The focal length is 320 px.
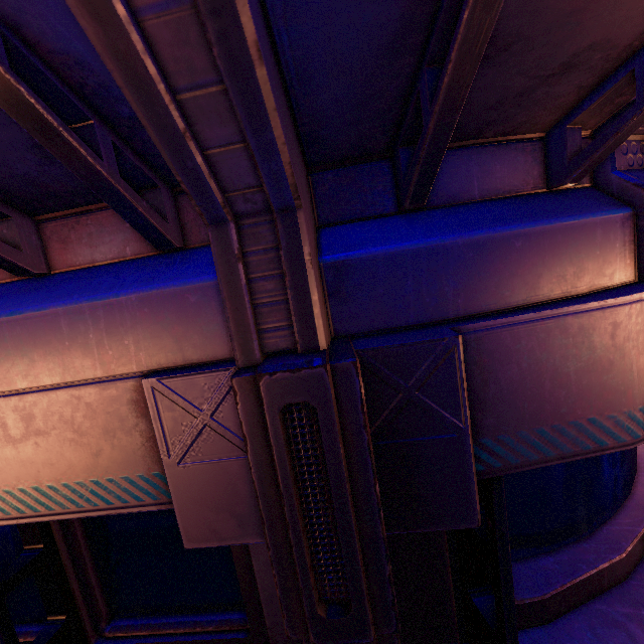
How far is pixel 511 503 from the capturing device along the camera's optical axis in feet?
7.50

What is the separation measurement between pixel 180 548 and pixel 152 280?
2.12 m

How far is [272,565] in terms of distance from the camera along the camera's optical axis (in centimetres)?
113

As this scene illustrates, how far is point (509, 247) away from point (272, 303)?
101 centimetres

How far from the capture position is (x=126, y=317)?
4.37ft

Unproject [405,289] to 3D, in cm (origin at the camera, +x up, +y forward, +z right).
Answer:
(13, 133, 34)

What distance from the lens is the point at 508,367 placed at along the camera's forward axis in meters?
1.28

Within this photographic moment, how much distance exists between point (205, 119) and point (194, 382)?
870mm

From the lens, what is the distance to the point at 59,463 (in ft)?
4.87

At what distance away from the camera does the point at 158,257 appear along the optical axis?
1.43m

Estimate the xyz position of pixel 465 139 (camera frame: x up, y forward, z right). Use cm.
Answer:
(79, 140, 62)

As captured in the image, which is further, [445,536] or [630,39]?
[445,536]

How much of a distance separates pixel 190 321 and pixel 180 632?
2.53 meters

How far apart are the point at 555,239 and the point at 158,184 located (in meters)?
1.66

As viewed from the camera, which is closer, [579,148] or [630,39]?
[630,39]

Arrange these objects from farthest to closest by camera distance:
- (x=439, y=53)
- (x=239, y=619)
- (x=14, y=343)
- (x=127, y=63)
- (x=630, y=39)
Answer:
1. (x=239, y=619)
2. (x=14, y=343)
3. (x=630, y=39)
4. (x=439, y=53)
5. (x=127, y=63)

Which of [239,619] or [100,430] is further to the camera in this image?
[239,619]

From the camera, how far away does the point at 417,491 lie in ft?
3.98

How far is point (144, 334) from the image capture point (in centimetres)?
134

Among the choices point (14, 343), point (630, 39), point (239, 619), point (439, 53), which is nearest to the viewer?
point (439, 53)

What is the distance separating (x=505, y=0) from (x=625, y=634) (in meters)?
3.38

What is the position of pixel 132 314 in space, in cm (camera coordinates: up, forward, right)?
(3, 133, -78)

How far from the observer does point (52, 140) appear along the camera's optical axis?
0.88m
